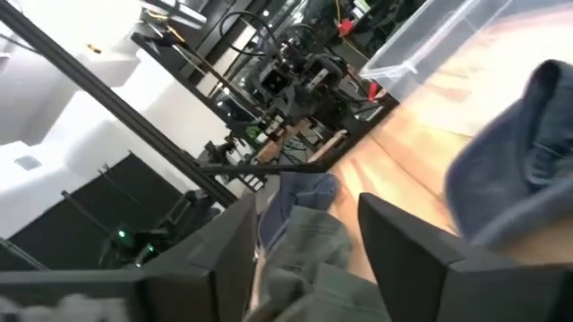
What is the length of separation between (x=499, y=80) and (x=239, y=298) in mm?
518

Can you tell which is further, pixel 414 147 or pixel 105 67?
pixel 105 67

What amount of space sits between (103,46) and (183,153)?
10.687 ft

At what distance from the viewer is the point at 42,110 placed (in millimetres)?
3298

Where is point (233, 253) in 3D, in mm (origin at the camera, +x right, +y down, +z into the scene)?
(-12, 22, 70)

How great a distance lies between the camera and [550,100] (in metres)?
0.273

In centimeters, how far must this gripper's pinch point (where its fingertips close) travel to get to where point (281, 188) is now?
58.9

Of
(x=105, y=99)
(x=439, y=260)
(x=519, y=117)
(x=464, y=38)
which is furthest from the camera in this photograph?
(x=105, y=99)

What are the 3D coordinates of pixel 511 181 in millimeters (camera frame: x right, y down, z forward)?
(225, 20, 286)

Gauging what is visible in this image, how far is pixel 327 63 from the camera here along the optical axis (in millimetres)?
522

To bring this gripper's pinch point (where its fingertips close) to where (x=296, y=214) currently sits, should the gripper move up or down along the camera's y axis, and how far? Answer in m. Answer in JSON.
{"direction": "down", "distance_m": 0.072}

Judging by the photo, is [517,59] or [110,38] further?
[110,38]

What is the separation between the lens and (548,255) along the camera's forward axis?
235 millimetres

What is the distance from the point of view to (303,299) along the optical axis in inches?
13.65

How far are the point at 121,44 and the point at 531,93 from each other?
3880 millimetres

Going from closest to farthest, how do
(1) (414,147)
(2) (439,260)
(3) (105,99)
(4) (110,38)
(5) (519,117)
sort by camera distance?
(2) (439,260)
(5) (519,117)
(1) (414,147)
(3) (105,99)
(4) (110,38)

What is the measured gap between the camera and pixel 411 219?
83mm

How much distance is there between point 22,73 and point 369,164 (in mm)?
3766

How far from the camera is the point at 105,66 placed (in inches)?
128.36

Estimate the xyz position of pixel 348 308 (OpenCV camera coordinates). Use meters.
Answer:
(0.067, 0.154, 0.305)

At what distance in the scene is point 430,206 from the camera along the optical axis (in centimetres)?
37.1

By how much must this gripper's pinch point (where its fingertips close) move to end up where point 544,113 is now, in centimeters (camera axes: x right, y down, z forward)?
(23.6, -6.4, 16.5)

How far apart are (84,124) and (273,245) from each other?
3546 millimetres

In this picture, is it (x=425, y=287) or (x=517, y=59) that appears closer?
(x=425, y=287)

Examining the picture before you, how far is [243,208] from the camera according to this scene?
91 millimetres

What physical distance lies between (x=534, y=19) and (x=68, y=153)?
13.129 ft

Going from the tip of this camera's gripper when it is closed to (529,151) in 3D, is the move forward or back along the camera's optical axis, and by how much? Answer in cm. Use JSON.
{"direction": "forward", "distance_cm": 17.0}
